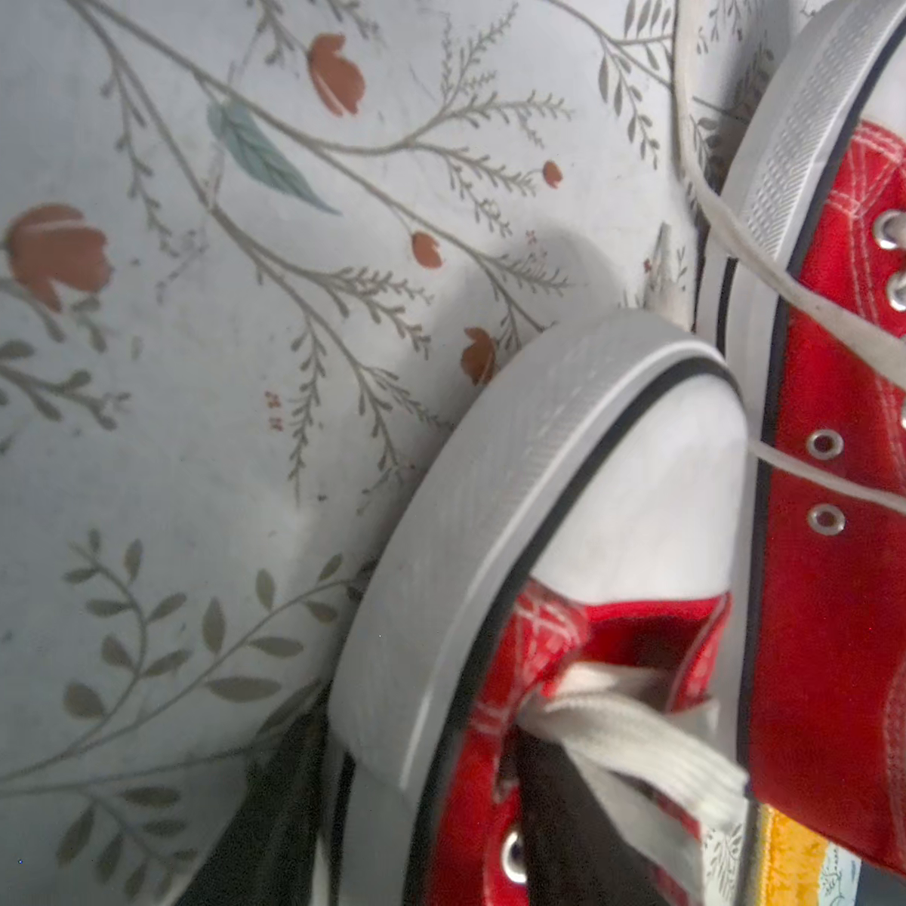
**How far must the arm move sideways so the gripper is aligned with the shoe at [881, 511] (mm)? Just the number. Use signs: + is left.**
-127

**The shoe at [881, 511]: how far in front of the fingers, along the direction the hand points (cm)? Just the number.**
5.4

